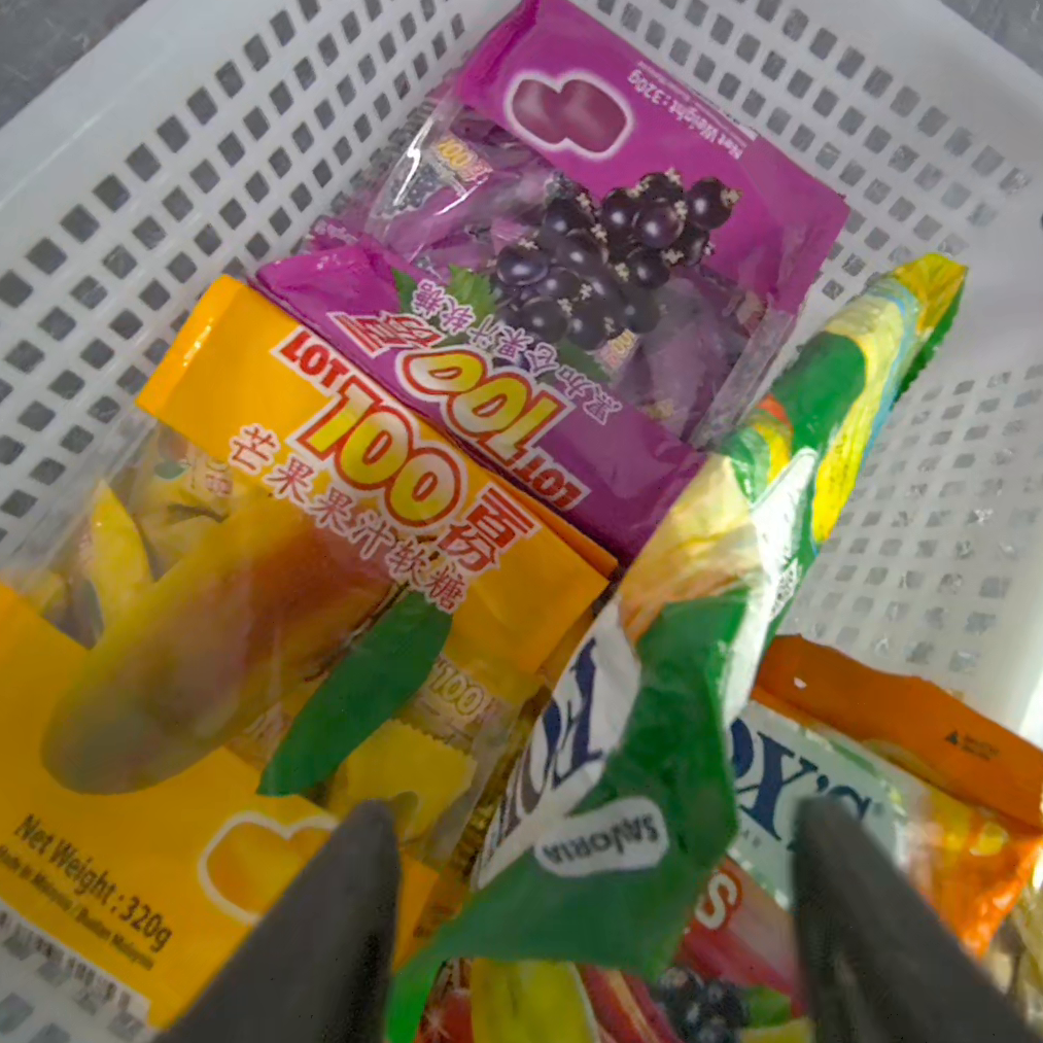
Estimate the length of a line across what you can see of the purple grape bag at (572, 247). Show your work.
Real size ≈ 12.5 cm
Endpoints: (441, 425), (688, 90)
Apparent size = √((688 - 441)² + (425 - 90)²) = 416 px
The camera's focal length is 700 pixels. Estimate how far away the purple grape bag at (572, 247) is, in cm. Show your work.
Distance from the camera = focal length · real size / apparent size = 700 · 12.5 / 416 = 21.0 cm
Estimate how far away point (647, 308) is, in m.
0.210
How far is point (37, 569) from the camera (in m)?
0.169
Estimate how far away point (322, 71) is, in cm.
21.2
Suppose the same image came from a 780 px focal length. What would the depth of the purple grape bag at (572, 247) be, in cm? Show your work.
Distance from the camera = focal length · real size / apparent size = 780 · 12.5 / 416 = 23.4 cm
